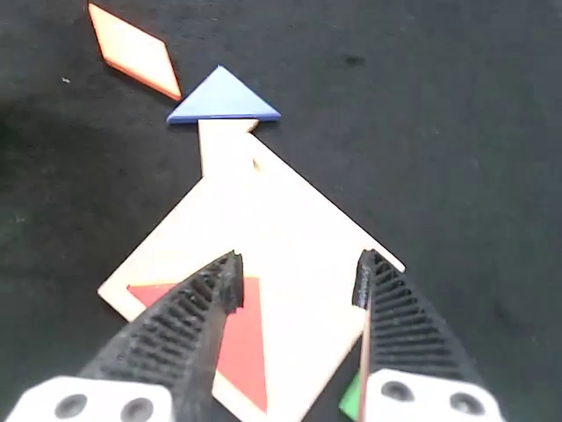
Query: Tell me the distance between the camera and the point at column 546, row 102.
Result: 290 mm
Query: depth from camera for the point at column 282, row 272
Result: 232 mm
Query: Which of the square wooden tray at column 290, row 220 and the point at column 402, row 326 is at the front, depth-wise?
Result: The point at column 402, row 326
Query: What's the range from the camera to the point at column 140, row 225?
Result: 228 mm
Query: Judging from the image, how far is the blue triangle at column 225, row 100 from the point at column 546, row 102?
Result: 232 mm
